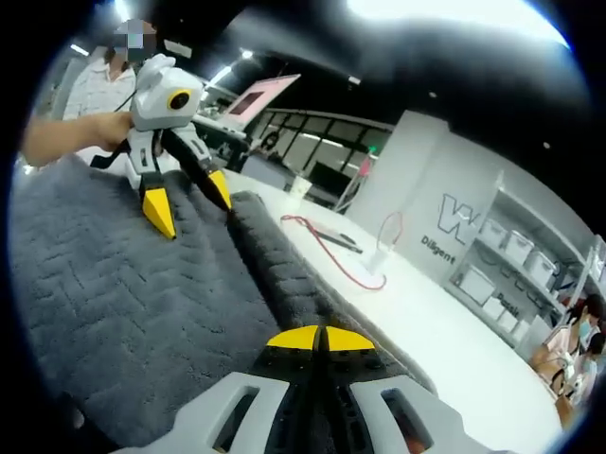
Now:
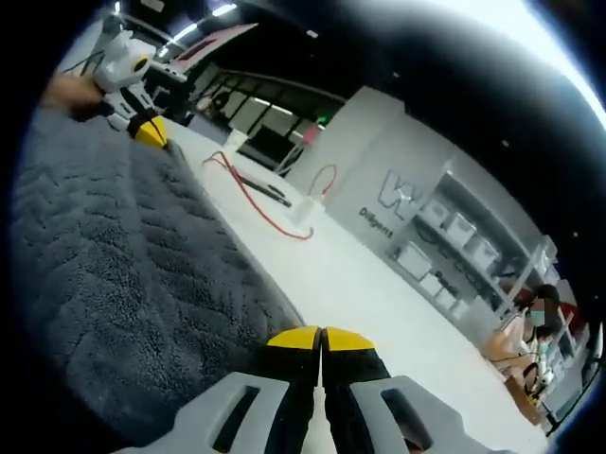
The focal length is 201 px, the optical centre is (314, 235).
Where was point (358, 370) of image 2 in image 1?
on the gripper
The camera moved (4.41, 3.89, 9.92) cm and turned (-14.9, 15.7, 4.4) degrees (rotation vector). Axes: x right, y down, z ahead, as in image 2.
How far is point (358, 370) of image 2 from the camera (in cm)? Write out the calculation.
Match in image 1: it moves with the camera, so can't triangulate
Estimated depth ≈ 6.5 cm
